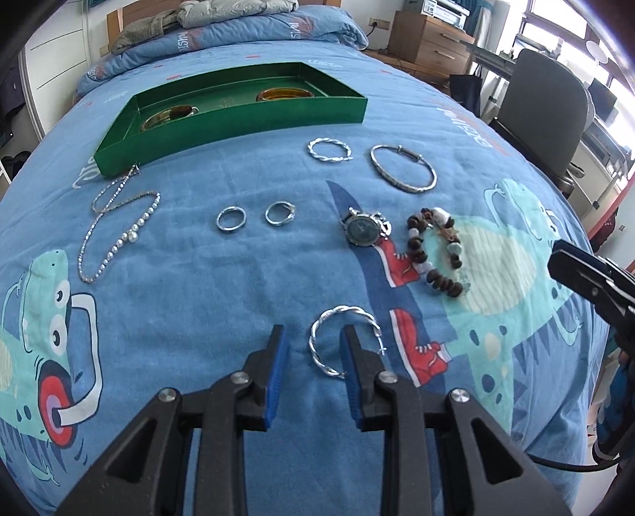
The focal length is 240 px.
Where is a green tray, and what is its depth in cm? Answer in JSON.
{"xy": [223, 95], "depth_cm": 27.6}
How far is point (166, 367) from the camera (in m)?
0.11
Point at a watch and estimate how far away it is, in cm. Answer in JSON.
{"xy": [364, 230], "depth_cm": 15.2}
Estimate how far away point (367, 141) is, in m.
0.23
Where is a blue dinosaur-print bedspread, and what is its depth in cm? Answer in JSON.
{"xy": [177, 312], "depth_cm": 12.5}
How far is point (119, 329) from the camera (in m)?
0.12
